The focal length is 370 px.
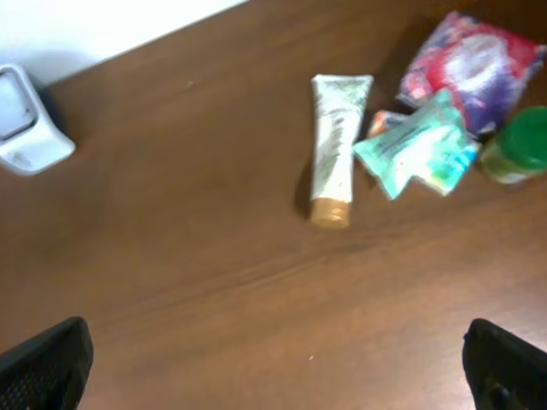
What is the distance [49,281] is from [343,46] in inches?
21.56

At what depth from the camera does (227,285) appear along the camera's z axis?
487 mm

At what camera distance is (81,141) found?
0.571 metres

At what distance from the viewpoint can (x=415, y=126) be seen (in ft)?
1.423

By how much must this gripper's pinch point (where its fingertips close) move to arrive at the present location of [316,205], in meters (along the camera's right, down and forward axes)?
(0.052, -0.034, 0.358)

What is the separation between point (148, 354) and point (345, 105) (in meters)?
0.417

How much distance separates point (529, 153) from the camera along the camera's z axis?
0.384 metres

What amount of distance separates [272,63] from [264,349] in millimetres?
406

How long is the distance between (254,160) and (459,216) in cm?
28.0

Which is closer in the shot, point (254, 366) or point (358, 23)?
point (254, 366)

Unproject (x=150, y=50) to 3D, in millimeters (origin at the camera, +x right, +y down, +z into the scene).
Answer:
(-197, -249, 593)

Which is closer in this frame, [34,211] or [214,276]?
[214,276]

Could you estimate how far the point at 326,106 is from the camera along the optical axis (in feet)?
1.650

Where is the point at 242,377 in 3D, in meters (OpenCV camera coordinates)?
(-0.039, 0.214, 0.458)

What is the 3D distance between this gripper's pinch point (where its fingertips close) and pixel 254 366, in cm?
40.0

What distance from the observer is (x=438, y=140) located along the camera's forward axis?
1.428 feet

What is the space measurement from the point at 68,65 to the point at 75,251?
0.296m

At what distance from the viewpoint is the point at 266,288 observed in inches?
18.85

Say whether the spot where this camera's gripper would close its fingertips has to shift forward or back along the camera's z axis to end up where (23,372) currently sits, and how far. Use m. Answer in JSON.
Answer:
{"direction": "back", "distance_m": 0.024}

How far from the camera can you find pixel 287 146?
1.711 ft

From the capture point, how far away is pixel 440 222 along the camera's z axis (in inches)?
18.44

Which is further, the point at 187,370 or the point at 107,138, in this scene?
the point at 107,138

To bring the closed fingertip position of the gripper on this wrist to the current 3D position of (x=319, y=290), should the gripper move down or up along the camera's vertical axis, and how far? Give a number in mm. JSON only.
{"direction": "down", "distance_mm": 75}

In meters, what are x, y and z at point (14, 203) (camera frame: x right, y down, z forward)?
(-0.397, -0.003, 0.562)

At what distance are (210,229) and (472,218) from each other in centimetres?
34.1
